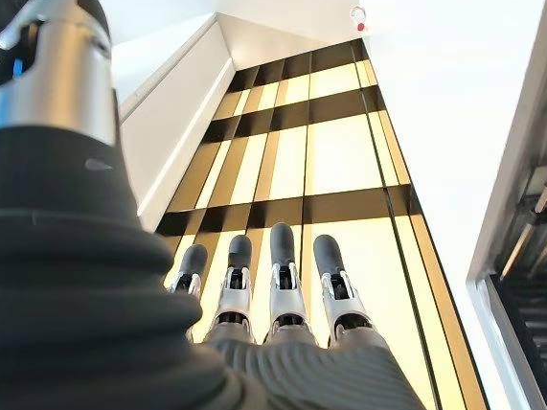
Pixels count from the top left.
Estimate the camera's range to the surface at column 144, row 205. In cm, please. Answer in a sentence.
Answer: The surface at column 144, row 205 sits 83.1 cm from the camera.
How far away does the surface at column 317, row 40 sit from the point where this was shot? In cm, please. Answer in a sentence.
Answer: The estimated depth of the surface at column 317, row 40 from the camera is 148.6 cm.
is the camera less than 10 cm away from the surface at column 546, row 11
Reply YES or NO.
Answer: NO.
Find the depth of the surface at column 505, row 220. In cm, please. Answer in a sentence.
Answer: In this image, the depth of the surface at column 505, row 220 is roughly 37.7 cm.
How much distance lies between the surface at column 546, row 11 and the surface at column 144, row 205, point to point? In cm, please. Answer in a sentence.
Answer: The distance of the surface at column 546, row 11 from the surface at column 144, row 205 is about 84.1 cm.
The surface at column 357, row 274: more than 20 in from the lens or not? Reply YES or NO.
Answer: YES.
